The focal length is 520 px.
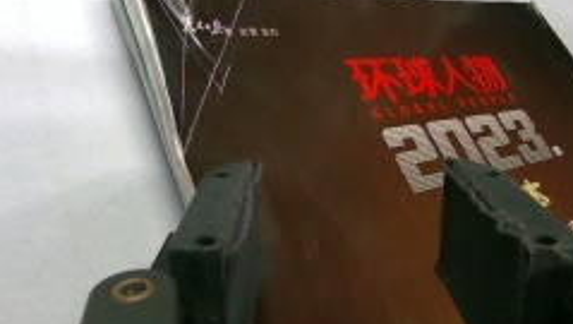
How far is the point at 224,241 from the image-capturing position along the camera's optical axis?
0.07 m

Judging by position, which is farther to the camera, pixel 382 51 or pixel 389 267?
pixel 382 51

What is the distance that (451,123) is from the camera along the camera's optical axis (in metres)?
0.18

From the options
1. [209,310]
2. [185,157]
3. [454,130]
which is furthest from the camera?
[454,130]

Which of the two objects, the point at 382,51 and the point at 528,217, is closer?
the point at 528,217

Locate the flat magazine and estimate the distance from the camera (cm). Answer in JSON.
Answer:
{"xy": [401, 174], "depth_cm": 15.3}

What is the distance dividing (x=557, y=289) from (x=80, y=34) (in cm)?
12.5

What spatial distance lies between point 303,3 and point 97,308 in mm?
136

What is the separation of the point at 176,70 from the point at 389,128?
68 millimetres

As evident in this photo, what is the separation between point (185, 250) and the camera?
7.0 centimetres

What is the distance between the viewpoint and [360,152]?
0.496 ft

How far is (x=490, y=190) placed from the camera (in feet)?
0.28

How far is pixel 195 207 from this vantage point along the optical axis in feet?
0.27

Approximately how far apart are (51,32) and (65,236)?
57 mm

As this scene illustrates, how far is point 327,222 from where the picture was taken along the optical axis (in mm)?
133

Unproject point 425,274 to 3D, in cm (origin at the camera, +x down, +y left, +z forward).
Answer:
(3.0, -3.7, 13.7)

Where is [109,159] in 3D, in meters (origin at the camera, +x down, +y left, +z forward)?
(-0.001, 0.041, 0.123)

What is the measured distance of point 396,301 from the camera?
0.422 feet
